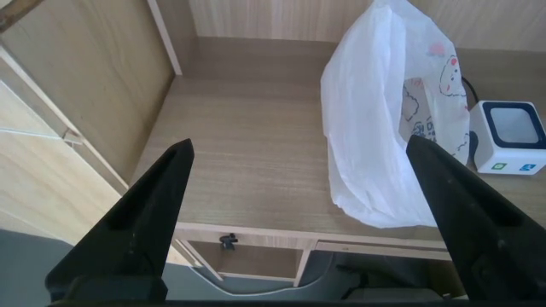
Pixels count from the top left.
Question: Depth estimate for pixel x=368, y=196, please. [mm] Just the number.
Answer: 369

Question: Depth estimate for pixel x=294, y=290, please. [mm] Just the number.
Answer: 1026

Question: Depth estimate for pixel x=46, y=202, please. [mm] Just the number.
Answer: 651

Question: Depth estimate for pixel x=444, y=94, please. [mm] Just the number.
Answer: 459

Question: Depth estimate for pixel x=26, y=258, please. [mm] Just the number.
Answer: 1155

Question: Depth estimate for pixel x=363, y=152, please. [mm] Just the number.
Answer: 362

